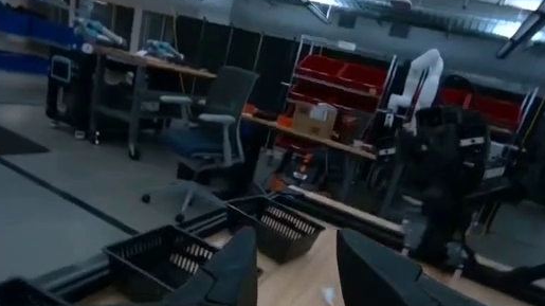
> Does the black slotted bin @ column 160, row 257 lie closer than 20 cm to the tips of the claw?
No
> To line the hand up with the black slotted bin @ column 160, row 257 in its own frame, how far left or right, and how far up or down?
Left: 17.0 cm / down: 19.2 cm
